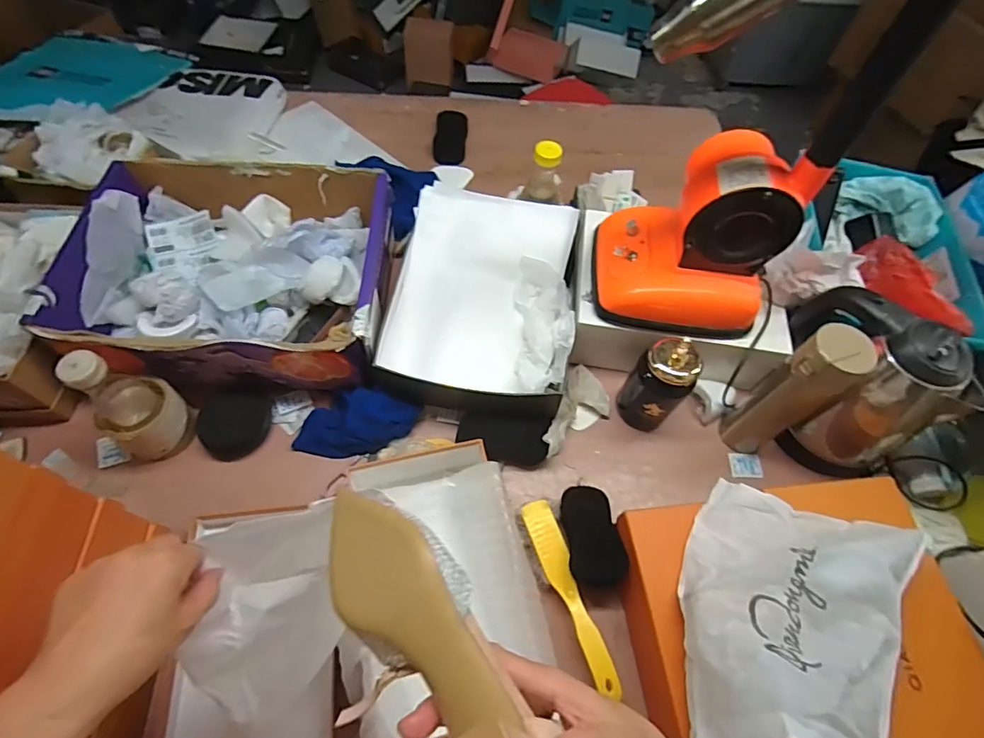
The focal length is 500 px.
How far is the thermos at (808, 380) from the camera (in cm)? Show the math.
Edge pixels: (733, 451), (866, 335)
True span parallel to the image plane ≈ 22.2 cm
Span in the image = √((866 - 733)² + (451 - 335)²) = 176 px
Distance = focal length × true span / span in the image = 500 × 22.2 / 176 = 63.1 cm
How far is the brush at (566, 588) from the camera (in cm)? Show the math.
Edge pixels: (530, 501), (609, 697)
True span parallel to the image plane ≈ 25.1 cm
Span in the image = √((609 - 530)² + (697 - 501)²) = 211 px
Distance = focal length × true span / span in the image = 500 × 25.1 / 211 = 59.5 cm
